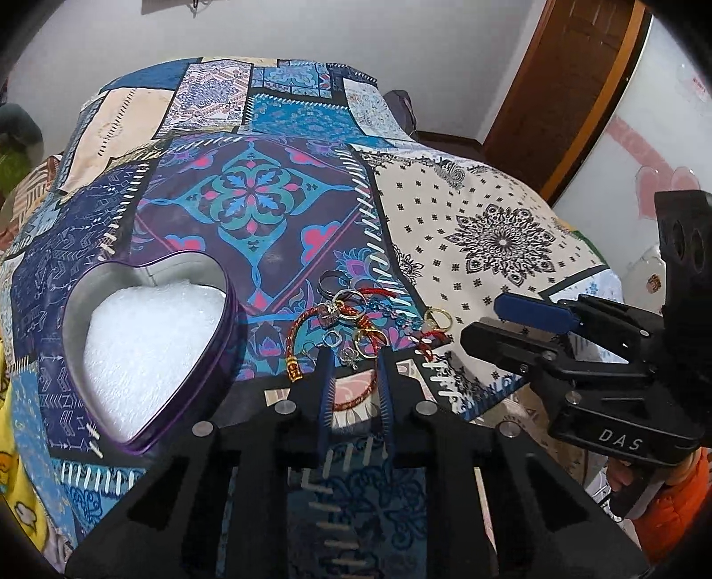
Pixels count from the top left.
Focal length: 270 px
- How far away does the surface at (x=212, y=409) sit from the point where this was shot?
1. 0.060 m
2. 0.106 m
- 2
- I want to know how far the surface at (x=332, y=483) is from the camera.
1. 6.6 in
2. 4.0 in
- 2
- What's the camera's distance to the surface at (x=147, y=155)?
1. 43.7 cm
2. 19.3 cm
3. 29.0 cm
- 2
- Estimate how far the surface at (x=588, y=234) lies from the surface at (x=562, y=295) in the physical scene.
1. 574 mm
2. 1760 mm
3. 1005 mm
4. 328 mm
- 3
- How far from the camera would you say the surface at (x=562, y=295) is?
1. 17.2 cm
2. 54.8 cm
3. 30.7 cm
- 1
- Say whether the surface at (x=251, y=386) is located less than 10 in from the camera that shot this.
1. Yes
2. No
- 1
